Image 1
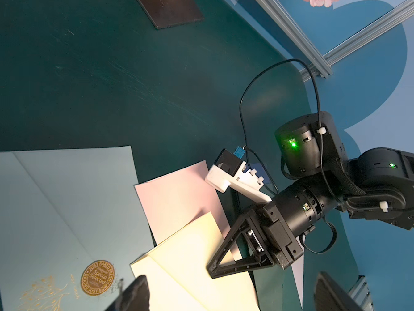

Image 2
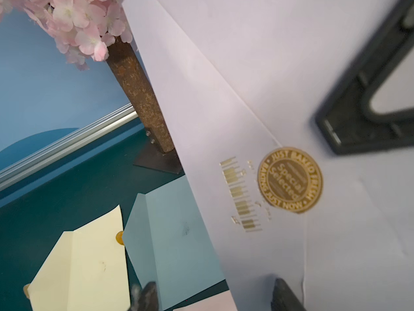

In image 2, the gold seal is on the right.
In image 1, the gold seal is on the left.
